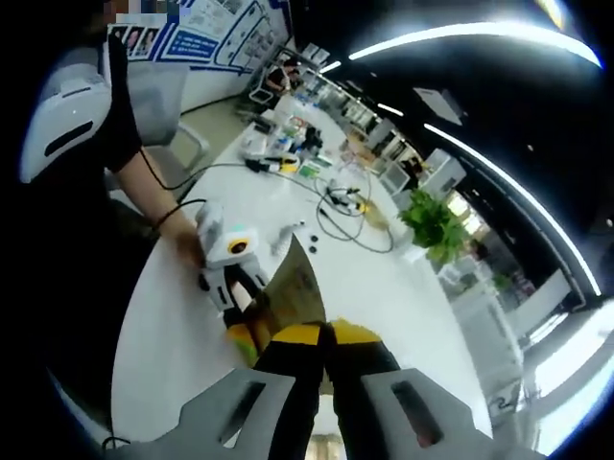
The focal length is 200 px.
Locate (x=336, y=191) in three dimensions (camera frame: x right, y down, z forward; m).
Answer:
(0.054, -0.164, 0.856)

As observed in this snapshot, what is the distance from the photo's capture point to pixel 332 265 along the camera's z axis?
21.63 inches

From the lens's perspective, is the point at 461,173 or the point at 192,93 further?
the point at 461,173

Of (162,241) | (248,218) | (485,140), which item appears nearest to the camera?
(162,241)

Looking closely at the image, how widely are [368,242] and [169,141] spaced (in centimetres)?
128.9

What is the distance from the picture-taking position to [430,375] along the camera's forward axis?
0.445m

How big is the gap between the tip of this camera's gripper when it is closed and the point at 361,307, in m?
0.413

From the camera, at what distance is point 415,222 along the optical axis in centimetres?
78.7

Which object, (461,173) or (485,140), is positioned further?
(461,173)

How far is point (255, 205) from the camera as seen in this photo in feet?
1.723

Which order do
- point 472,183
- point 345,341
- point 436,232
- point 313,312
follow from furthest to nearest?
point 472,183, point 436,232, point 313,312, point 345,341

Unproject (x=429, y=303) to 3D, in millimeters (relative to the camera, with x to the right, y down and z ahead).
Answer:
(461, 321, 763)

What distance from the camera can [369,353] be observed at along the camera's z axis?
7.7 cm

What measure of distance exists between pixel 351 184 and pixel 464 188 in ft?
16.378

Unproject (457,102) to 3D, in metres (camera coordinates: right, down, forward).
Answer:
(2.452, -2.349, 2.584)

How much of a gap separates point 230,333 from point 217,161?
523 mm

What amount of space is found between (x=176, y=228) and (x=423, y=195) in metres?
0.869

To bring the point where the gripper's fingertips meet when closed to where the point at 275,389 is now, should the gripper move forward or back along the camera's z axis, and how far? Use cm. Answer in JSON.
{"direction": "back", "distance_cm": 7.8}

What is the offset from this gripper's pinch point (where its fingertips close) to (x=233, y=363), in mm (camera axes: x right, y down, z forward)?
(-146, 145, 107)

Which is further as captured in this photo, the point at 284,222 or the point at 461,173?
the point at 461,173

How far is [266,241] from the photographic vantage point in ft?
1.516

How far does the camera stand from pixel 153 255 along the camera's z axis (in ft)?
0.838

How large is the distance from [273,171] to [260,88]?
11.086ft

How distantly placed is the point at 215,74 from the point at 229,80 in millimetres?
866

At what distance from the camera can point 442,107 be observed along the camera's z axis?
2.939m

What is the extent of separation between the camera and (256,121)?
39.53 inches

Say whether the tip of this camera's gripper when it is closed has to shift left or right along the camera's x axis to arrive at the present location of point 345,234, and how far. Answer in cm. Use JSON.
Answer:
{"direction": "right", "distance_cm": 6.8}
